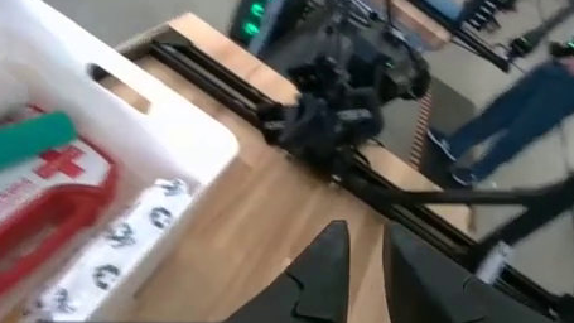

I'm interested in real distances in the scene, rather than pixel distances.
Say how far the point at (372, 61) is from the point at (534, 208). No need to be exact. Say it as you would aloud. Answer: Thirty-eight centimetres.
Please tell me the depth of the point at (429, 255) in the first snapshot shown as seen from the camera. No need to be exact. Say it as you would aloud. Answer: Eight centimetres.
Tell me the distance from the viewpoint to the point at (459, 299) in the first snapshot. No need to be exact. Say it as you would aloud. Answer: Six centimetres.
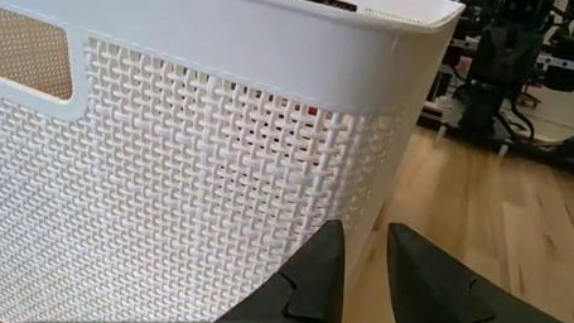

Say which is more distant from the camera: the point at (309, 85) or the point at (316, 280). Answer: The point at (309, 85).
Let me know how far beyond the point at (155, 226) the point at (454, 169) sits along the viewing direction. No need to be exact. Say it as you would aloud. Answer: Thirty-nine centimetres.
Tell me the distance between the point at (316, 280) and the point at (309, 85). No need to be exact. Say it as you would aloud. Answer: Six centimetres.
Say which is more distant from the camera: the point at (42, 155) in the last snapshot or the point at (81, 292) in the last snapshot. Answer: The point at (81, 292) in the last snapshot.
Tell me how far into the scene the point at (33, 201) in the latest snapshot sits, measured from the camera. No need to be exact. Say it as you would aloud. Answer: Eighteen centimetres.
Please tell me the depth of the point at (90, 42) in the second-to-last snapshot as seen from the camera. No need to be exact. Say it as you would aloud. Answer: Forty-six centimetres.
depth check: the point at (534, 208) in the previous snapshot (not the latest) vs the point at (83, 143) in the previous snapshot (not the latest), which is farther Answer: The point at (534, 208) in the previous snapshot (not the latest).
